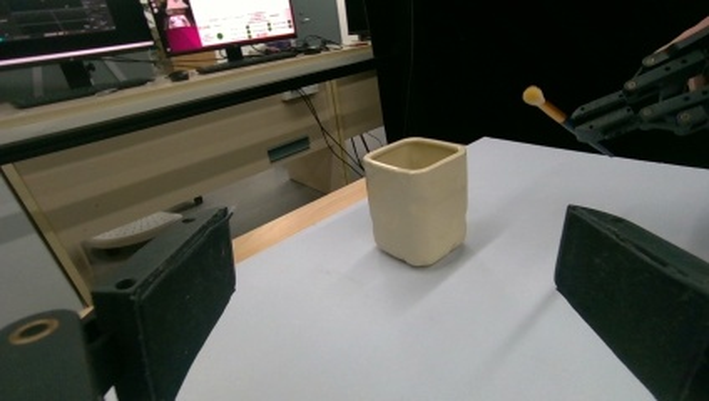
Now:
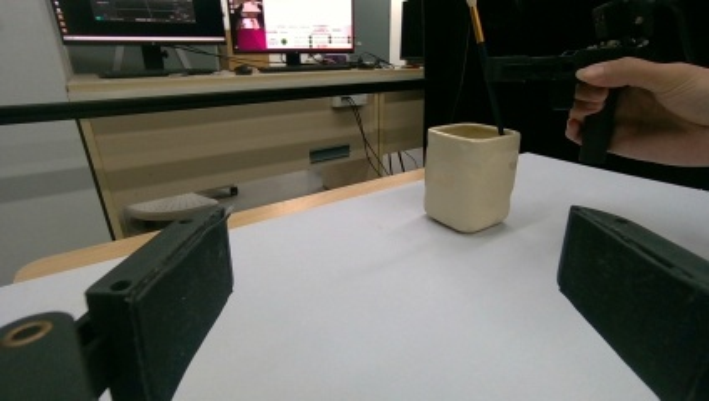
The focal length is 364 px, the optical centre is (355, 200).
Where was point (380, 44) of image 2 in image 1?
[328, 16]
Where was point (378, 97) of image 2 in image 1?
[330, 83]
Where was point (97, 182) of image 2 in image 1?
[37, 226]
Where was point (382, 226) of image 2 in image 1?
[330, 270]
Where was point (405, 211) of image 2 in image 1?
[356, 243]
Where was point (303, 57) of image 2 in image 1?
[244, 49]
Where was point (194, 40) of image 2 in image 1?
[119, 49]
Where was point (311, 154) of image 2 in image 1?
[270, 153]
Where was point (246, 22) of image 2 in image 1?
[174, 20]
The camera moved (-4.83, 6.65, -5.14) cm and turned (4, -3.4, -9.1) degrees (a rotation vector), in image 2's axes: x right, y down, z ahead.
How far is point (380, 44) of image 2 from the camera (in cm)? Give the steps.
Match in image 1: (328, 16)
Lens distortion: small
With the camera's turn undone = (328, 16) rotated by (-4, 3.4, 9.1) degrees = (377, 47)
Disparity in x = 377 - 380 = -3 px, too small to triangulate
Estimated depth ~ 335.3 cm
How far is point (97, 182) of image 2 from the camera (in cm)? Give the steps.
Match in image 1: (37, 226)
Lens distortion: small
With the camera's turn undone = (37, 226) rotated by (-4, 3.4, 9.1) degrees = (70, 203)
Disparity in x = 70 - 97 = -27 px
Pixels from centre = 70 - 355 = -285 px
Depth = (focal length * move right - pixels from centre * move ahead) / disparity = (364 * (-4.83) - (-285) * (-5.14)) / (-27) = (-1758.12 - 1464.9) / (-27) = -3223.02 / (-27) = 119.4 cm
